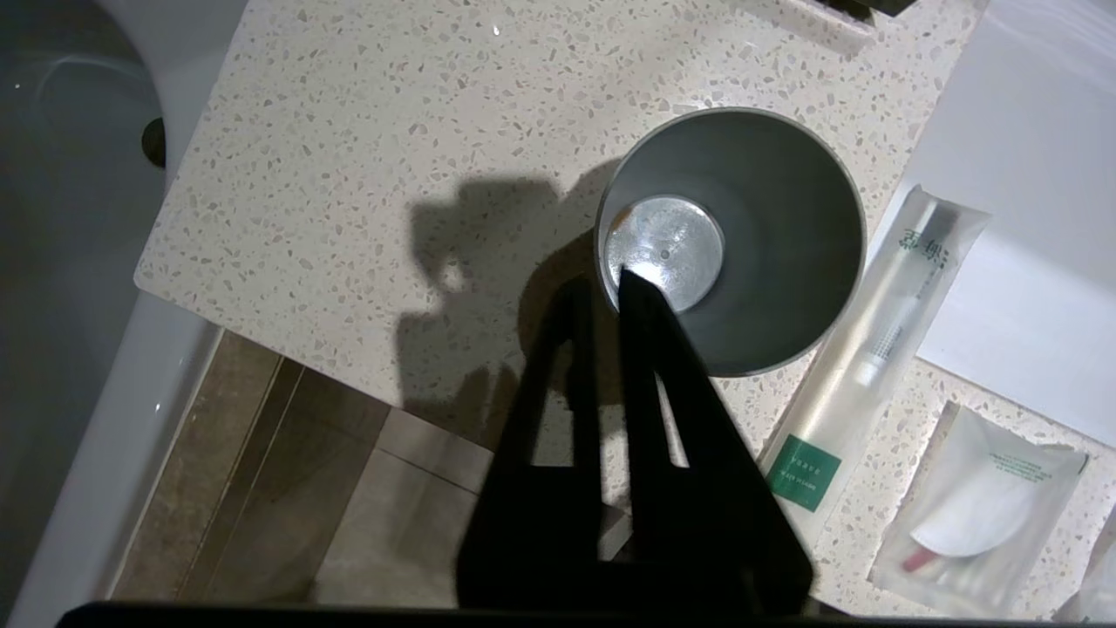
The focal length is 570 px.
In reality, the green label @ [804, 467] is 0.028 m wide.
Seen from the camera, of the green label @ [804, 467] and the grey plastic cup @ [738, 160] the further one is the green label.
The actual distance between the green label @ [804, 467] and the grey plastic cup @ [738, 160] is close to 0.153 m.
